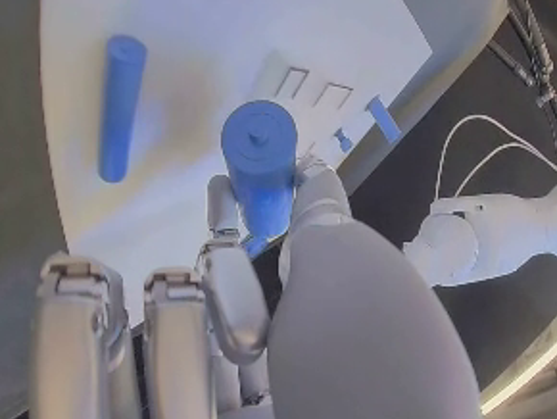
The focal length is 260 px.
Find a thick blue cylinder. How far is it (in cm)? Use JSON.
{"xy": [127, 56], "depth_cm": 6.7}
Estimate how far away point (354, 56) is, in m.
0.176
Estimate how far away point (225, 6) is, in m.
0.087
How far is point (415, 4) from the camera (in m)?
0.167
